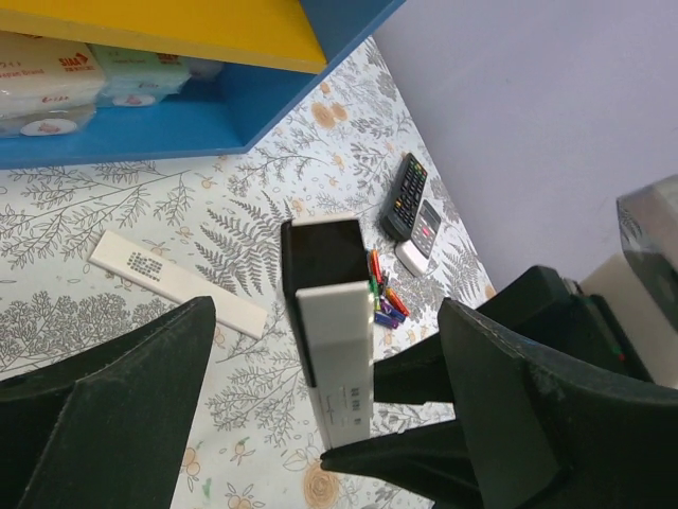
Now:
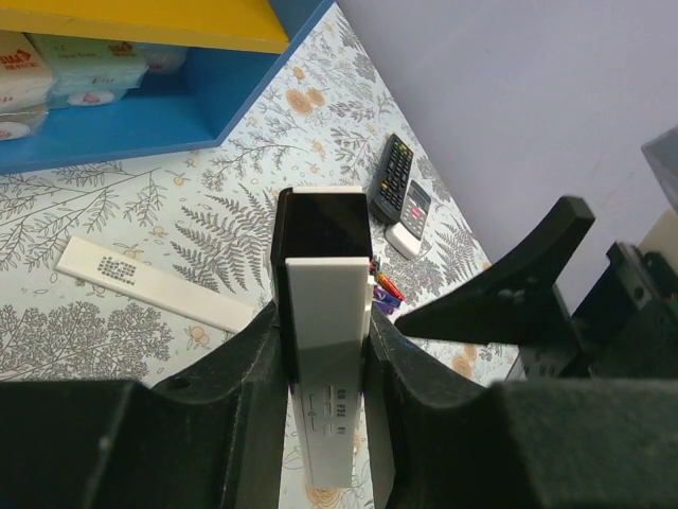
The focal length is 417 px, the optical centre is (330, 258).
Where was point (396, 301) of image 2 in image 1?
[401, 316]
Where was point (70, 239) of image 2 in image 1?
[104, 232]
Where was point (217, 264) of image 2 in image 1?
[236, 267]
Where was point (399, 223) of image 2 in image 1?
[410, 240]
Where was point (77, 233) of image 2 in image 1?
[110, 228]
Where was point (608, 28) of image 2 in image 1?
[625, 70]
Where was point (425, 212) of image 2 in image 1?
[434, 232]
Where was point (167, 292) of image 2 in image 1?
[189, 290]
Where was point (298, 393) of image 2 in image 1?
moved
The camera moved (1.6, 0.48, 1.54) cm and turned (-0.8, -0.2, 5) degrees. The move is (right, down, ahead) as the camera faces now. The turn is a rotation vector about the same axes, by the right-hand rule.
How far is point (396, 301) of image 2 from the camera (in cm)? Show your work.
Same point in image 1: (401, 316)
Lens distortion: small
Corrected for the turn = (401, 316) rotated by (0.8, 0.2, -5) degrees = (407, 304)
Parallax in x = 407 - 396 = 11 px
Pixels from centre = 407 - 330 = 77 px
Depth = (focal length * move right - pixels from centre * move ahead) / parallax = (417 * 1.6 - 77 * 1.54) / 11 = (667.2 - 118.58) / 11 = 548.62 / 11 = 49.9 cm
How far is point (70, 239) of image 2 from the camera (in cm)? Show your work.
Same point in image 1: (104, 232)
Lens distortion: small
Corrected for the turn = (104, 232) rotated by (0.8, 0.2, -5) degrees = (104, 246)
Parallax in x = 104 - 70 = 34 px
Pixels from centre = 104 - 330 = -226 px
Depth = (focal length * move right - pixels from centre * move ahead) / parallax = (417 * 1.6 - (-226) * 1.54) / 34 = (667.2 - (-348.04)) / 34 = 1015.24 / 34 = 29.9 cm
